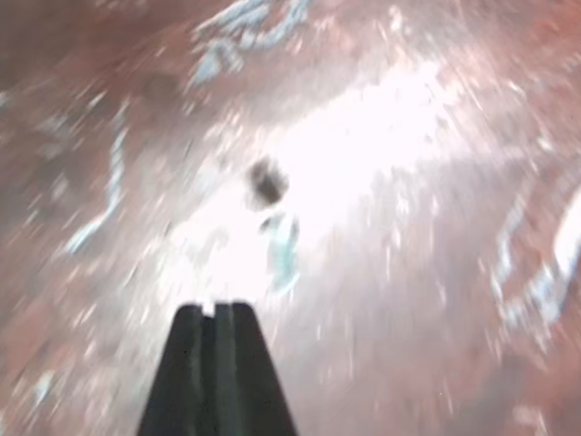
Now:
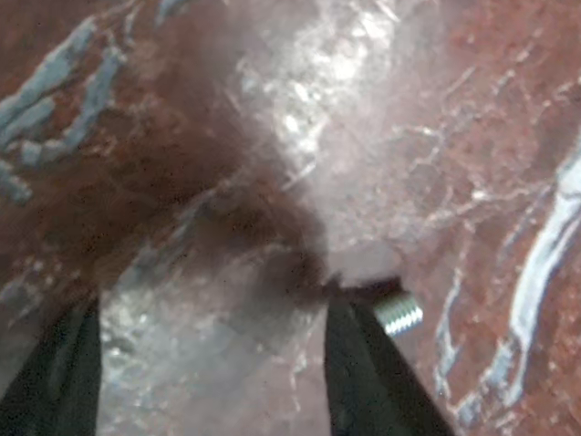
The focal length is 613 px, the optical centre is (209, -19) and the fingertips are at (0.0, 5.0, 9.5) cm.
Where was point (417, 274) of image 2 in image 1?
[489, 193]
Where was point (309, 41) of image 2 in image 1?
[441, 3]
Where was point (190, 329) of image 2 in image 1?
[322, 194]
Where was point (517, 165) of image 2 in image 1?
[576, 129]
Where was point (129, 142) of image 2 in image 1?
[310, 47]
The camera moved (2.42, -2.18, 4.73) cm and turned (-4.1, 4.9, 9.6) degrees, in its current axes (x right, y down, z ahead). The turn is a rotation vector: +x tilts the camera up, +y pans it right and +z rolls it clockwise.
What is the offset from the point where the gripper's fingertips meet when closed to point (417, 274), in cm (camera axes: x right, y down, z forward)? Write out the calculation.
Match in image 1: (489, 193)
Lens distortion: small
Corrected for the turn = (489, 193) rotated by (4.1, -4.9, -9.6) degrees = (449, 96)
Disparity in y = 96 − 274 = -178 px
Pixels from centre = 96 − (-19) = 115 px
Depth = (focal length × move down − pixels from centre × move ahead) ÷ disparity = (613 × (-2.18) − 115 × 4.73) ÷ (-178) = (-1336.34 − 543.95) ÷ (-178) = -1880.29 ÷ (-178) = 10.6 cm
Right of the camera ≈ 3.6 cm
Down from the camera ≈ 4.8 cm
From the fingertips = (right, down, depth) − fingertips = (3.6, 4.8, 10.6) − (0.0, 5.0, 9.5) = (3.6, -0.2, 1.1) cm
Between the fingers? maybe
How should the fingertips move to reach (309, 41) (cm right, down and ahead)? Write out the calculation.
Match in image 1: (441, 3)
Lens distortion: small
Corrected for the turn = (441, 3) rotated by (4.1, -4.9, -9.6) degrees = (380, -74)
Disparity in y = -74 − 41 = -115 px
Pixels from centre = -74 − (-19) = -55 px
Depth = (focal length × move down − pixels from centre × move ahead) ÷ disparity = (613 × (-2.18) − (-55) × 4.73) ÷ (-115) = (-1336.34 − (-260.15)) ÷ (-115) = -1076.19 ÷ (-115) = 9.4 cm
Right of the camera = (x − centre x) × depth ÷ focal length = (309 − 209) × 9.4 ÷ 613 = 1.5 cm
Down from the camera = (y − centre y) × depth ÷ focal length = (41 − (-19)) × 9.4 ÷ 613 = 0.9 cm
From the fingertips = (right, down, depth) − fingertips = (1.5, 0.9, 9.4) − (0.0, 5.0, 9.5) = (1.5, -4.1, -0.1) cm
Between the fingers? no
